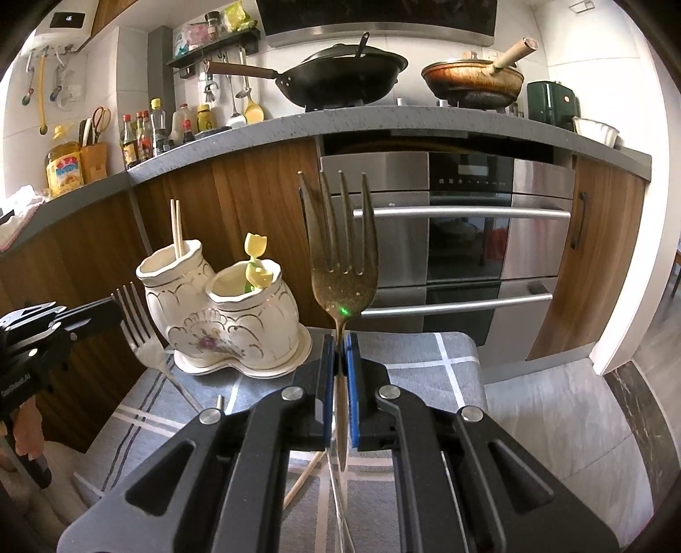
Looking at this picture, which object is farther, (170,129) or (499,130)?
(170,129)

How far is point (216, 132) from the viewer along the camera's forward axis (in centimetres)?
63.8

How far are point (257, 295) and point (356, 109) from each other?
0.34m

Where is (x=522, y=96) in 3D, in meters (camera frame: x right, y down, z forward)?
(0.753, -0.746, 0.665)

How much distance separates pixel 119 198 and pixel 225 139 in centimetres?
31.3

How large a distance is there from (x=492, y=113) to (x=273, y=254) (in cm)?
52.2

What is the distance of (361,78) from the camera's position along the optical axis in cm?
50.6

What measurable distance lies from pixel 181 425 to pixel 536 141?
72.1cm

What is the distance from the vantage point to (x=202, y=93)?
774 mm

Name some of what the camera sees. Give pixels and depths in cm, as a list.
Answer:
- cloth (425, 370): 26.6 cm
- white double ceramic holder (221, 314): 23.0 cm
- steel oven (459, 238): 49.7 cm
- silver fork (142, 335): 14.0 cm
- gold fork (337, 266): 11.4 cm

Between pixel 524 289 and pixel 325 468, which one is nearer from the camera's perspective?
pixel 325 468

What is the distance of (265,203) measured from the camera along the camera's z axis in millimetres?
488

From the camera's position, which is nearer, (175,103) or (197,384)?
(197,384)

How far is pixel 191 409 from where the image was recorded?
0.787 feet

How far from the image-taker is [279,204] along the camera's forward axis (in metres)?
0.49

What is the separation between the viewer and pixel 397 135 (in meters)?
0.50

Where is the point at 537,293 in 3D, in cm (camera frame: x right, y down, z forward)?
(52.0, 3.8, 53.4)

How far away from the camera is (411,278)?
0.55m
